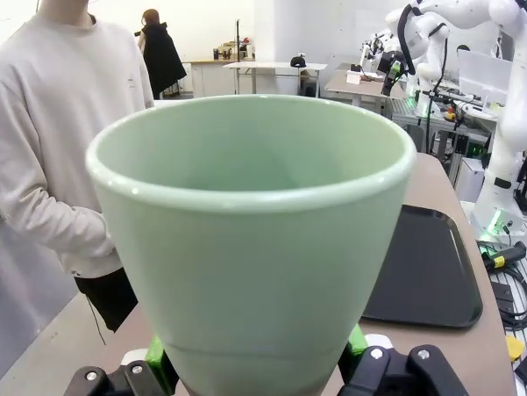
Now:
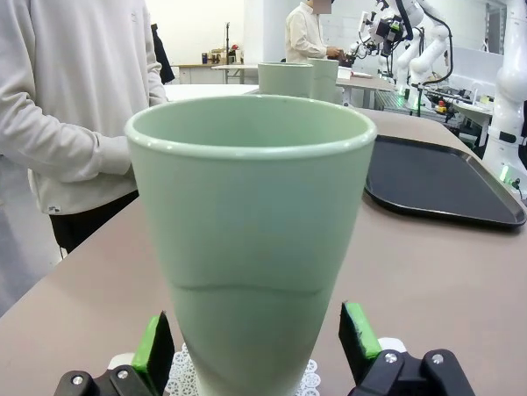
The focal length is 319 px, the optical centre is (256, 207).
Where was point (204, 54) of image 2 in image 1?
[216, 50]
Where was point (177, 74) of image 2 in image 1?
[189, 70]
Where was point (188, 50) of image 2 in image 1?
[200, 44]
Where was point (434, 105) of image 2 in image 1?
[443, 112]
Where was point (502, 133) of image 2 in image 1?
[497, 179]
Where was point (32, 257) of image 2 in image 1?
[52, 267]
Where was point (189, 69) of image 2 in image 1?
[201, 66]
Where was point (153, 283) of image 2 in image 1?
hidden
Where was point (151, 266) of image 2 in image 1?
hidden
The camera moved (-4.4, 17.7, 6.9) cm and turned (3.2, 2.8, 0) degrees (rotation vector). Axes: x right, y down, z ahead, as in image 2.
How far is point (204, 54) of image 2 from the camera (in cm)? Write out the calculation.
Match in image 1: (216, 50)
Lens distortion: too large to triangulate
Depth by eye ≈ 411.2 cm
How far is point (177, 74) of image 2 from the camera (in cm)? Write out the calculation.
Match in image 1: (189, 70)
Lens distortion: too large to triangulate
Depth by eye ≈ 431.0 cm
